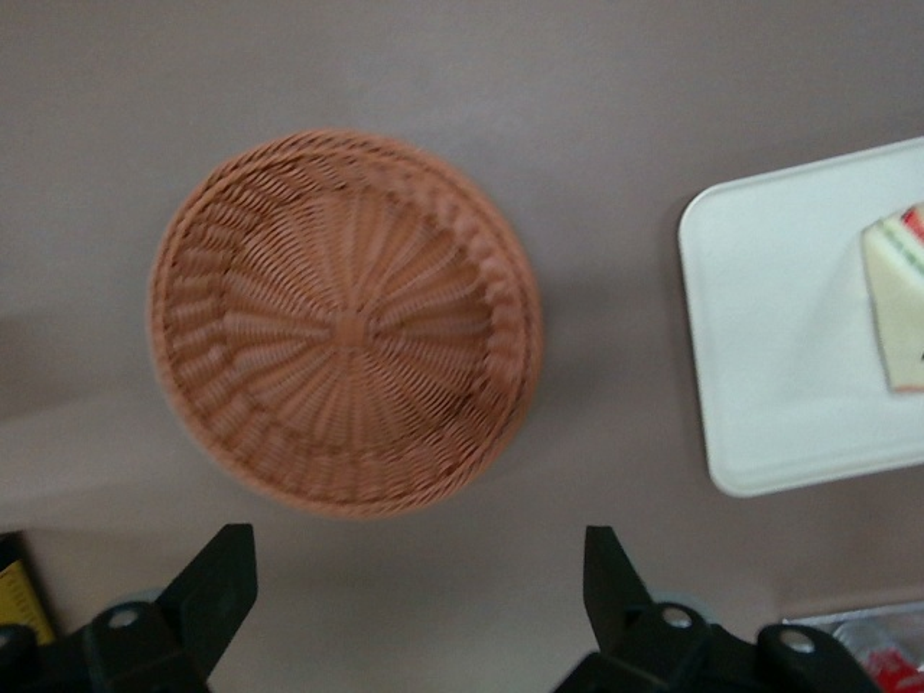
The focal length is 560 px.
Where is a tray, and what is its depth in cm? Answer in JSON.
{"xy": [800, 407], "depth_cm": 47.3}
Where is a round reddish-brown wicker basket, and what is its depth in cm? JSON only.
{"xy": [344, 316], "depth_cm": 44.8}
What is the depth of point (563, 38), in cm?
40.5
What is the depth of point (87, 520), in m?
0.52
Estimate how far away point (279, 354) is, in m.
0.46
